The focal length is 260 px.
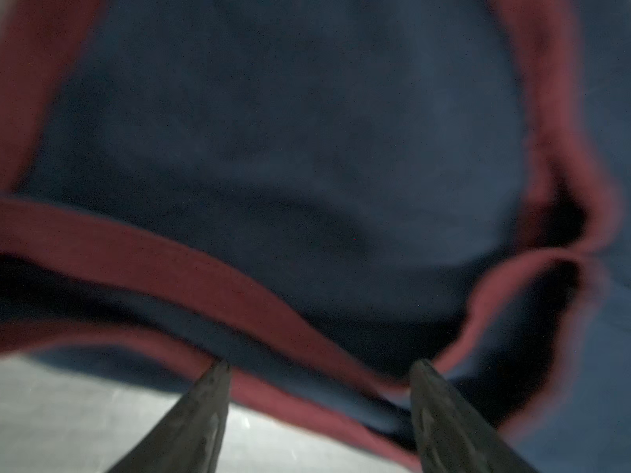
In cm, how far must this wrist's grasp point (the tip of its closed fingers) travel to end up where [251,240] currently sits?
5.3

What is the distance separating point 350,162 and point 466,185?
0.160ft

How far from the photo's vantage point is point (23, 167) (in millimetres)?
81

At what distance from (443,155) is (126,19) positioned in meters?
0.116

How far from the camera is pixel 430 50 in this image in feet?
0.312

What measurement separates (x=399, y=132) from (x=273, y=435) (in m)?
0.134

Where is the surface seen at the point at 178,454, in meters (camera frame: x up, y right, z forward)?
(-0.049, -0.033, 0.063)

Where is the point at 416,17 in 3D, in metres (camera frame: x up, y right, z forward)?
(0.072, 0.035, 0.092)

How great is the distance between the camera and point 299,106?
9.4cm

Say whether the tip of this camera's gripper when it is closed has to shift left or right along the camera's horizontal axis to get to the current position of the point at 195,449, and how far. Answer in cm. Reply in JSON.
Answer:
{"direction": "left", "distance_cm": 3.3}

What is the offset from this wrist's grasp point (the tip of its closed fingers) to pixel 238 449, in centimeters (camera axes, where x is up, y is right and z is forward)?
(-4.0, -3.2, 2.2)

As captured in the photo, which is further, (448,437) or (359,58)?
(359,58)

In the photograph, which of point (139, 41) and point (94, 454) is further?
point (94, 454)

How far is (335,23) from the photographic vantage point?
0.089 meters

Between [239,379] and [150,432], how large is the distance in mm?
44

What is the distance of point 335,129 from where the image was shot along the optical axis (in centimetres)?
9.7

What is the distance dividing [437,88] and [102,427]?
17.5 centimetres

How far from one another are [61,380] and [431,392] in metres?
0.127

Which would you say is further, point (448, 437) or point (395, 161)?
point (395, 161)

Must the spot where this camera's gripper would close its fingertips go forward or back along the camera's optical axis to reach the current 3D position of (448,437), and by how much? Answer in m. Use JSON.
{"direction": "back", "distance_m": 0.025}

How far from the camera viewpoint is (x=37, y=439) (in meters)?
0.096

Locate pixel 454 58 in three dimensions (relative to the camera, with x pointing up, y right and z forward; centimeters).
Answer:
(6.2, 5.1, 9.7)

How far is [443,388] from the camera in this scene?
0.079 m

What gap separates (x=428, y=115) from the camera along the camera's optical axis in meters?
0.099

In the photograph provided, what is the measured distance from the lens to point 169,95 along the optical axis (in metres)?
0.086
